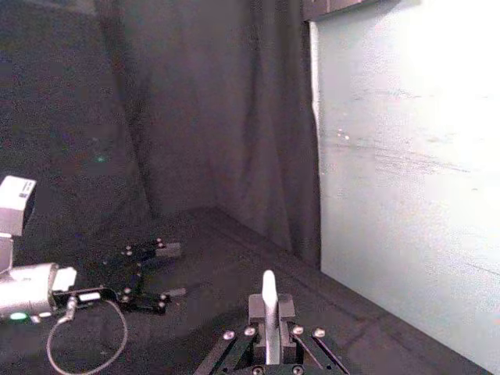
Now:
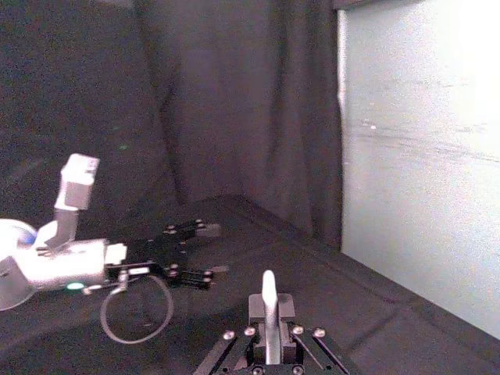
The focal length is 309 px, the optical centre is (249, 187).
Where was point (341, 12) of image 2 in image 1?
[313, 23]
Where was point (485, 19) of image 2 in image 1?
[448, 33]
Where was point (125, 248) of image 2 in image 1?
[75, 272]
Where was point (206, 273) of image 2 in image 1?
[161, 297]
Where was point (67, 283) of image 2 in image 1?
[9, 314]
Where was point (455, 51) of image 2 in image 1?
[422, 63]
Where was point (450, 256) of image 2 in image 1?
[425, 266]
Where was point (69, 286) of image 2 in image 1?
[12, 316]
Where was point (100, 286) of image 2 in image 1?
[50, 313]
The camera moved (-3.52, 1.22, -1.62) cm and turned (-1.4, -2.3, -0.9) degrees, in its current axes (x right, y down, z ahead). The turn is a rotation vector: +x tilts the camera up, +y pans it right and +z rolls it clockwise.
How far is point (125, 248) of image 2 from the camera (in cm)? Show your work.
Same point in image 1: (75, 272)
Lens distortion: small
Without the rotation = (75, 272) rotated by (1.4, 2.3, 0.9) degrees = (91, 260)
Parallax in x = 91 - 125 = -34 px
Pixels from centre = 91 - 249 = -158 px
Depth = (focal length * move right - pixels from centre * move ahead) / parallax = (309 * (-3.52) - (-158) * (-1.62)) / (-34) = (-1087.68 - 255.96) / (-34) = -1343.64 / (-34) = 39.5 cm
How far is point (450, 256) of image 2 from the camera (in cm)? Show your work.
Same point in image 1: (425, 266)
Lens distortion: small
Without the rotation = (425, 266) rotated by (1.4, 2.3, 0.9) degrees = (439, 263)
Parallax in x = 439 - 450 = -11 px
Pixels from centre = 439 - 249 = 190 px
Depth = (focal length * move right - pixels from centre * move ahead) / parallax = (309 * (-3.52) - 190 * (-1.62)) / (-11) = (-1087.68 - (-307.8)) / (-11) = -779.88 / (-11) = 70.9 cm
